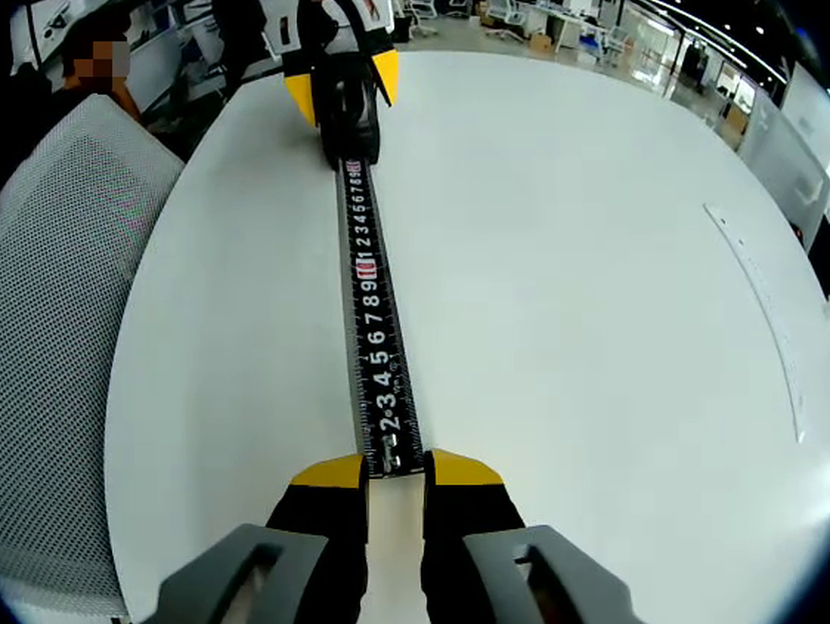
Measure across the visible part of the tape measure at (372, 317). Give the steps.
True size ≈ 2.5 cm
Endpoints: (346, 323), (397, 313)
Apparent size = √((397 - 346)² + (323 - 313)²) = 52 px
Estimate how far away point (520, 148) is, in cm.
22.5
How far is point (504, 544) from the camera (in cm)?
4.6
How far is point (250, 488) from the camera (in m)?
0.115
